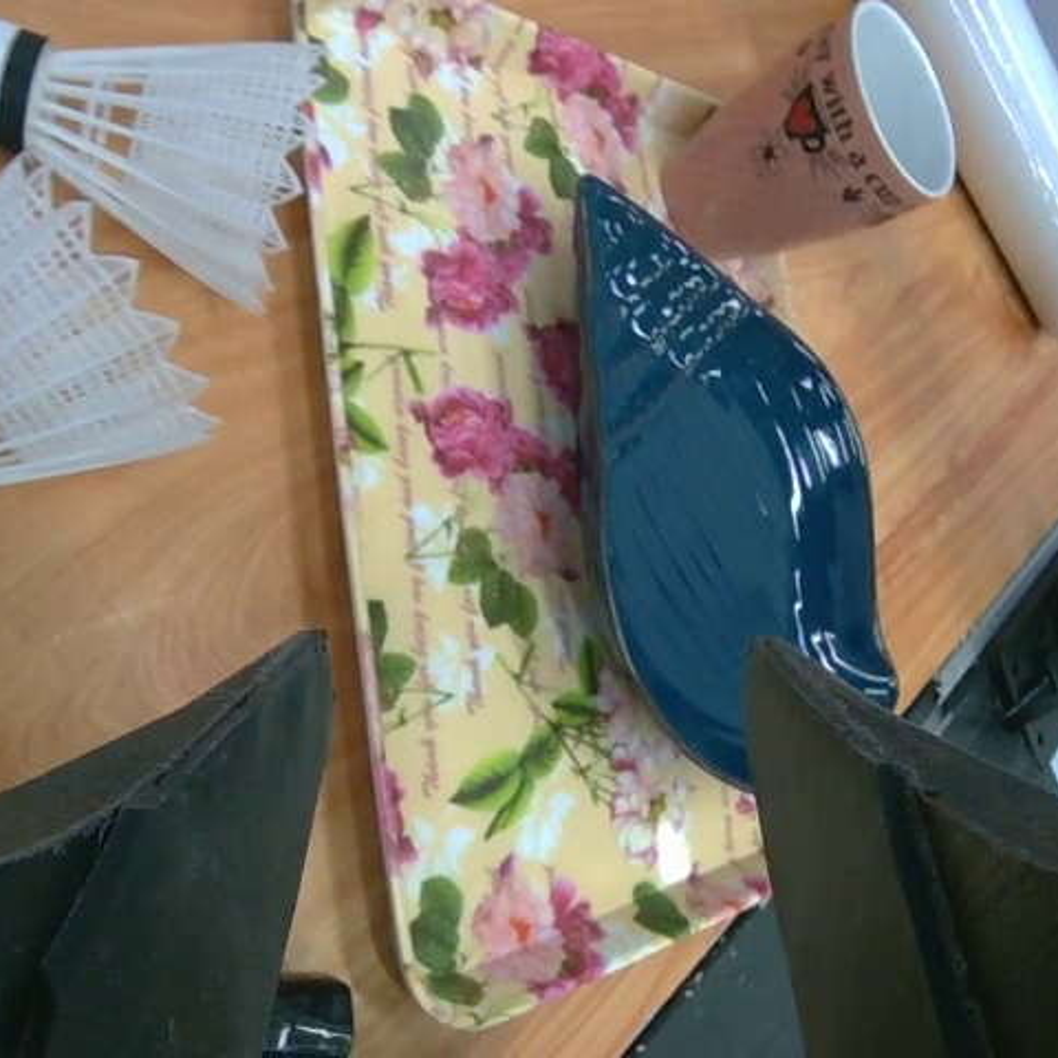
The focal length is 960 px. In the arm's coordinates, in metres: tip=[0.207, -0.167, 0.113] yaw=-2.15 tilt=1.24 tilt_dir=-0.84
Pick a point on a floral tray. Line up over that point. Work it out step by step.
Floral tray: pixel (569, 843)
Going straight down, the gripper lands at: (261, 695)
Gap right in the picture ≈ 0.101 m
Gap up in the picture ≈ -0.037 m
Picture right, in the arm's axes = (cos(yaw), sin(yaw)) = (cos(-2.15), sin(-2.15)) = (-0.547, -0.837)
Picture up, in the arm's axes = (-sin(yaw), cos(yaw)) = (0.837, -0.547)
Move = gap right × picture right + gap up × picture up = 0.101 × (-0.547, -0.837) + (-0.037) × (0.837, -0.547) = (-0.086, -0.064) m
Goal = tip + move = (0.207, -0.167) + (-0.086, -0.064) = (0.121, -0.231) m
Length of the move = √((-0.086)² + (-0.064)²) = 0.107 m
Already lined up (within 0.02 m)? 0.107 ≥ 0.02, so no
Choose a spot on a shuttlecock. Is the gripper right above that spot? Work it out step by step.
Shuttlecock: pixel (9, 384)
Going straight down, the gripper lands at: (261, 695)
Gap right in the picture ≈ -0.069 m
Gap up in the picture ≈ 0.048 m
Picture right, in the arm's axes = (cos(yaw), sin(yaw)) = (cos(-2.15), sin(-2.15)) = (-0.547, -0.837)
Picture up, in the arm's axes = (-sin(yaw), cos(yaw)) = (0.837, -0.547)
Move = gap right × picture right + gap up × picture up = -0.069 × (-0.547, -0.837) + 0.048 × (0.837, -0.547) = (0.078, 0.031) m
Goal = tip + move = (0.207, -0.167) + (0.078, 0.031) = (0.285, -0.136) m
Length of the move = √(0.078² + 0.031²) = 0.084 m
Lined up (within 0.02 m)? 0.084 ≥ 0.02, so no
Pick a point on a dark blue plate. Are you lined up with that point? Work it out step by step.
Dark blue plate: pixel (730, 549)
Going straight down, the gripper lands at: (261, 695)
Gap right in the picture ≈ 0.158 m
Gap up in the picture ≈ 0.059 m
Picture right, in the arm's axes = (cos(yaw), sin(yaw)) = (cos(-2.15), sin(-2.15)) = (-0.547, -0.837)
Picture up, in the arm's axes = (-sin(yaw), cos(yaw)) = (0.837, -0.547)
Move = gap right × picture right + gap up × picture up = 0.158 × (-0.547, -0.837) + 0.059 × (0.837, -0.547) = (-0.037, -0.165) m
Goal = tip + move = (0.207, -0.167) + (-0.037, -0.165) = (0.170, -0.332) m
Length of the move = √((-0.037)² + (-0.165)²) = 0.169 m
Lined up (within 0.02 m)? 0.169 ≥ 0.02, so no
